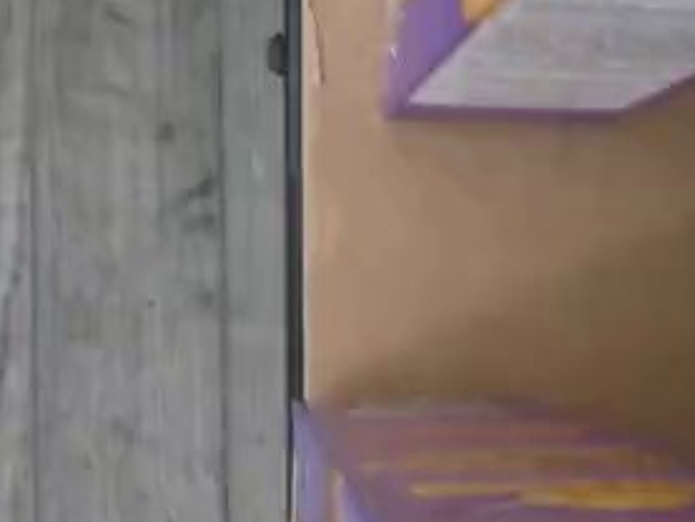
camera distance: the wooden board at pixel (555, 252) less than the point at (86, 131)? yep
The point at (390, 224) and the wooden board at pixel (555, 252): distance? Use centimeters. 3
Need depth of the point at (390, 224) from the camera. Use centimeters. 31
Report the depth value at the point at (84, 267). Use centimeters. 37
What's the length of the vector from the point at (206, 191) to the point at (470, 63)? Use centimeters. 14
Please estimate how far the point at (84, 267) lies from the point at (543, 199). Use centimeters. 12
